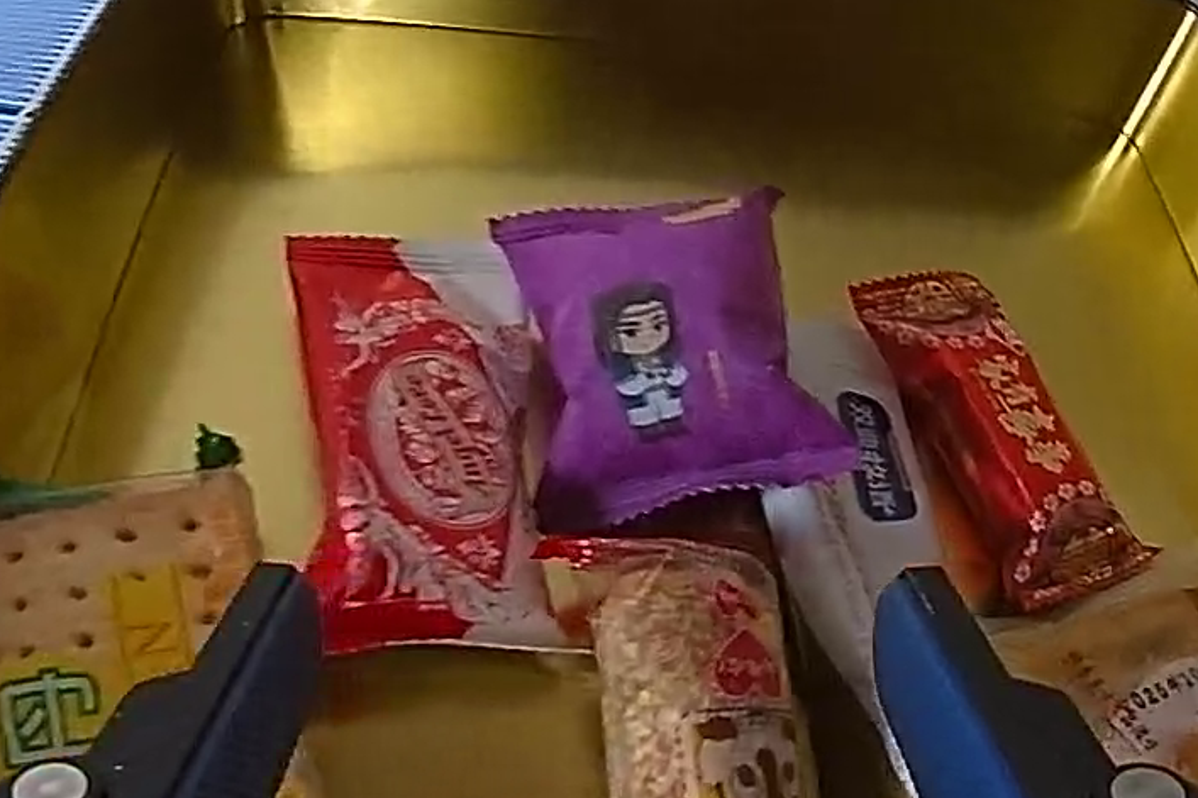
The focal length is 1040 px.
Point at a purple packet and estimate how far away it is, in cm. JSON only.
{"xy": [663, 319], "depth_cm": 17.4}
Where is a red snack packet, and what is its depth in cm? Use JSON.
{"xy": [992, 426], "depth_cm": 19.5}
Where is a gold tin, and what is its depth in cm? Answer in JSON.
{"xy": [436, 51], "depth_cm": 27.2}
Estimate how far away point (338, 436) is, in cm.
16.3
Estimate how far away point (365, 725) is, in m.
0.16
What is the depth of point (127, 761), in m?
0.07
